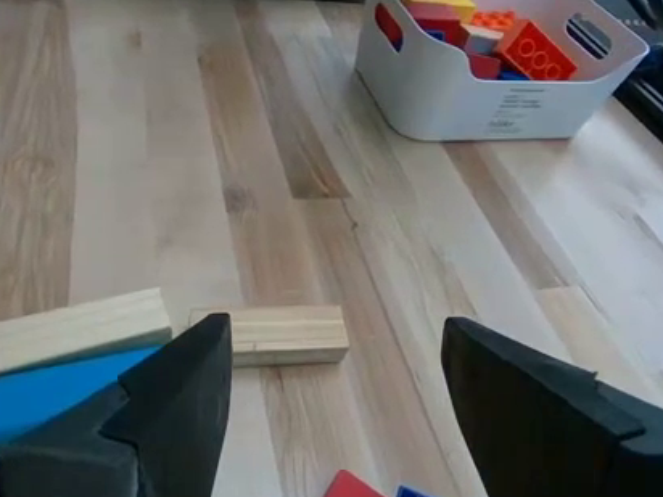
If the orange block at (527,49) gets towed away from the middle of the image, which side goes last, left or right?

left

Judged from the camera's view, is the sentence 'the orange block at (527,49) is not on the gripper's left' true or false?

true

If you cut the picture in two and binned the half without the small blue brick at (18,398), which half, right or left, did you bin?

right

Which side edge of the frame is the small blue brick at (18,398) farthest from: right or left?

right

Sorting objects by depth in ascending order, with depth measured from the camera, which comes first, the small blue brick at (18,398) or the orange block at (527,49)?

the small blue brick

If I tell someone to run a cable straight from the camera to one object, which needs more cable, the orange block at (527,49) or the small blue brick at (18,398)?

the orange block

